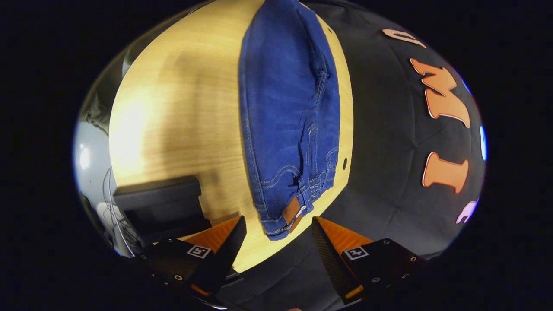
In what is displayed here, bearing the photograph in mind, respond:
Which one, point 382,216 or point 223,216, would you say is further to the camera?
point 382,216

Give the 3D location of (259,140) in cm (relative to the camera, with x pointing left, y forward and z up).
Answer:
(1.8, 14.0, 2.1)

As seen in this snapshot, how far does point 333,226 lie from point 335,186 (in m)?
0.347

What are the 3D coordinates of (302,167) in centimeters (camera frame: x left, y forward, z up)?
(-3.8, 21.2, -1.5)

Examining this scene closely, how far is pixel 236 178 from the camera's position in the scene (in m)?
0.138

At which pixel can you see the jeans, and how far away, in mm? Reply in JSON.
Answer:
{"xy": [289, 129], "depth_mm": 182}

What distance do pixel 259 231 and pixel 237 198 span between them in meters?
0.082

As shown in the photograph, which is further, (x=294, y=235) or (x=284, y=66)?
(x=294, y=235)

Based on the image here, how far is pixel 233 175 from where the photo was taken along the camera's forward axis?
0.442 feet

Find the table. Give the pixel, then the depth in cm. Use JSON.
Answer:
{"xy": [181, 112], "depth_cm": 8.6}

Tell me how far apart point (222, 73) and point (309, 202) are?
0.240m

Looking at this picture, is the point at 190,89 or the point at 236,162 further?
the point at 236,162

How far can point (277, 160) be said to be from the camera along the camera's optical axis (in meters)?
0.167

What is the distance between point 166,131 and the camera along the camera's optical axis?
80mm

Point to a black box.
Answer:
(160, 203)

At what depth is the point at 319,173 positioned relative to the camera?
26.6 centimetres

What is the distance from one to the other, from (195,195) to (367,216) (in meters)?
0.660

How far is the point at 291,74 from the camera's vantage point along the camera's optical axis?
0.169 metres

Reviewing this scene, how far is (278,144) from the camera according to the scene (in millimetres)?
167

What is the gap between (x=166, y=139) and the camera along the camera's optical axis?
0.081 m
